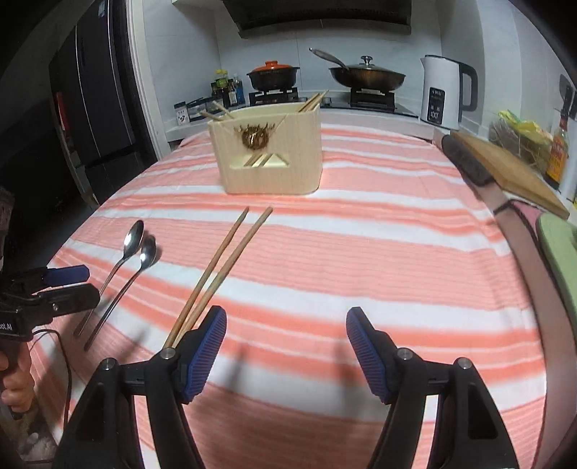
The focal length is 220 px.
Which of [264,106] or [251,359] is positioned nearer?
[251,359]

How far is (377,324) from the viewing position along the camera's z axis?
0.552ft

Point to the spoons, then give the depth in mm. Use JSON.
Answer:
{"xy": [133, 239], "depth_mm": 276}

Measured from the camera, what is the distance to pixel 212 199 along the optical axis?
35.2cm

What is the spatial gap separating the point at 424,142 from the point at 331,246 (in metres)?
0.532

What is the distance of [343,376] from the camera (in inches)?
5.58

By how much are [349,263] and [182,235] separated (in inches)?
8.84

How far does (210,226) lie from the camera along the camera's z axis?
295mm

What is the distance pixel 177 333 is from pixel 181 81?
3.681 feet

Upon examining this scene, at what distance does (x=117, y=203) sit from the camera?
0.418 meters

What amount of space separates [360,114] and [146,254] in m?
0.661

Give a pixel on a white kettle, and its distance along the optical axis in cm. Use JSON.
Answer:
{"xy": [445, 96], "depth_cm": 40.0}

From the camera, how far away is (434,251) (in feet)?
0.700

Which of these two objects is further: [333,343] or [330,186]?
[330,186]

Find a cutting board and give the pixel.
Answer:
(505, 169)

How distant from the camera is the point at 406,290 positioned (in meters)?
0.187

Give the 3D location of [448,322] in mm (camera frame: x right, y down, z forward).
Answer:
(149, 66, 152)

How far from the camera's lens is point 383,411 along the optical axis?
116 mm

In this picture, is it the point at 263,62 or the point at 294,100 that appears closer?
the point at 294,100

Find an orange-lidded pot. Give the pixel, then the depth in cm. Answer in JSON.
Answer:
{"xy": [272, 73], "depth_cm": 71.9}

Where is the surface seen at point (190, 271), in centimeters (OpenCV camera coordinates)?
(-10.7, 2.5, 23.7)

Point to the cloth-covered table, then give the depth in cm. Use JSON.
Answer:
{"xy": [360, 235], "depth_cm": 24.9}

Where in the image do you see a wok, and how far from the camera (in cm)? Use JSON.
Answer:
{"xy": [366, 77], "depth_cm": 59.2}
